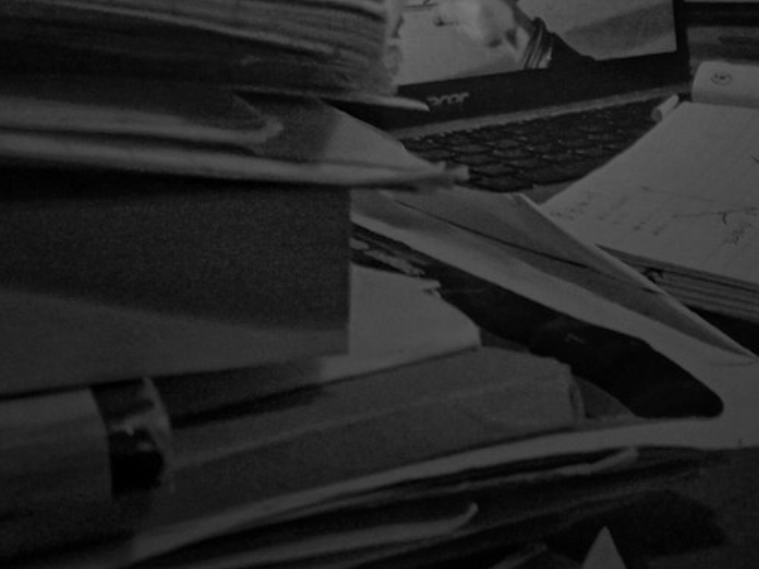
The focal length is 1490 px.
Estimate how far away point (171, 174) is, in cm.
37.7
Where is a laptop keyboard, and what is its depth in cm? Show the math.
Location: (537, 144)
Edge pixels: (417, 153), (648, 126)
Size in pixels = √((648 − 417)² + (153 − 126)²) = 233 px
Physical size ≈ 10.8 cm
Distance = focal length × physical size / size in pixels = 1490 × 10.8 / 233 = 69.1 cm
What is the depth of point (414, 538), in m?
0.384
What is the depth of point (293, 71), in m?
0.387
